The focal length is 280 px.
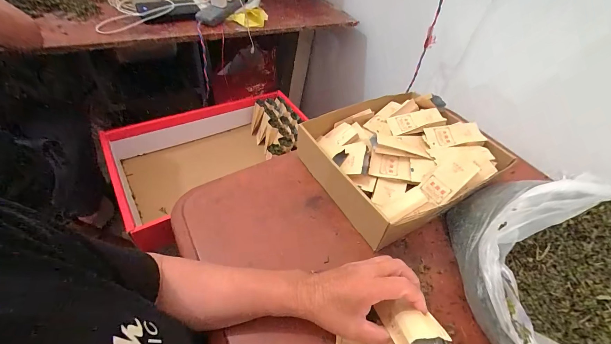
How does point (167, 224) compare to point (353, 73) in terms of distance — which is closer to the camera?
point (167, 224)

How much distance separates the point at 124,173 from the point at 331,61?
0.887 metres

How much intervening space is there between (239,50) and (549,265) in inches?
33.54

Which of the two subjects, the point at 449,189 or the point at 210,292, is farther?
the point at 449,189

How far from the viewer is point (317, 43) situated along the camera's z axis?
1.061m

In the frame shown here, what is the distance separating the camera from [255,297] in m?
0.340

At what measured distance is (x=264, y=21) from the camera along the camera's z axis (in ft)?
2.603

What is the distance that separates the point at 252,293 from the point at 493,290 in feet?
0.915

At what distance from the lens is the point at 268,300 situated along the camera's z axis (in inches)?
13.16

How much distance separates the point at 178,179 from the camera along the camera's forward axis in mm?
783

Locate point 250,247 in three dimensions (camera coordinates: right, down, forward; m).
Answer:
(-0.092, 0.125, 0.458)

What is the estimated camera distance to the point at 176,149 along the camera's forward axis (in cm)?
78.3

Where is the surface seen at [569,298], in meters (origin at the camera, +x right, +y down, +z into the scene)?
(0.317, 0.151, 0.332)

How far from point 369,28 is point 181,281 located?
4.931ft

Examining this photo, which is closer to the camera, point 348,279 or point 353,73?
point 348,279

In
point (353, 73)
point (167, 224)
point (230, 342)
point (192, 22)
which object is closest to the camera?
point (230, 342)

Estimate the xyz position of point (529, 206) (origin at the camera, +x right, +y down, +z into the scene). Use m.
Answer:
(0.278, 0.043, 0.343)

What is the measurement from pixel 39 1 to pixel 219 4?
41.3cm

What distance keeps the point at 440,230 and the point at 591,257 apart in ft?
0.598

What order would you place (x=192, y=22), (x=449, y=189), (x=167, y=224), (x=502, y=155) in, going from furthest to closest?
(x=192, y=22)
(x=167, y=224)
(x=502, y=155)
(x=449, y=189)

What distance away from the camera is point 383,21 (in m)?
1.360

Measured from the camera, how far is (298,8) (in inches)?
33.77

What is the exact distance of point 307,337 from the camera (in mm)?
357
